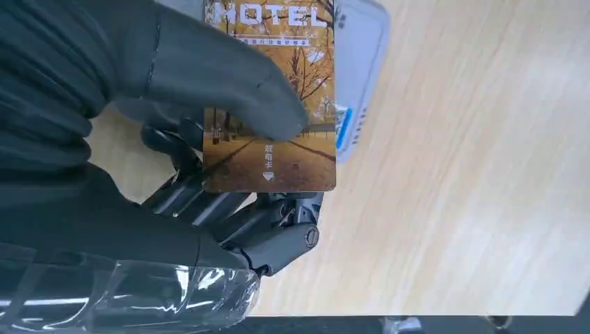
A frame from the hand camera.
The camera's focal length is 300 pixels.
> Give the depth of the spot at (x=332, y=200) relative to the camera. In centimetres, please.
19.0
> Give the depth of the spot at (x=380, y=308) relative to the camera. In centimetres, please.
23.8
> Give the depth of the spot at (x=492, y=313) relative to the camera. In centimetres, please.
30.0
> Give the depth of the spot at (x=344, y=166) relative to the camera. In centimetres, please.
18.5
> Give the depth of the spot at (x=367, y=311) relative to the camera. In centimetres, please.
23.4
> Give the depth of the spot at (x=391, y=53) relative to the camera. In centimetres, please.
17.2
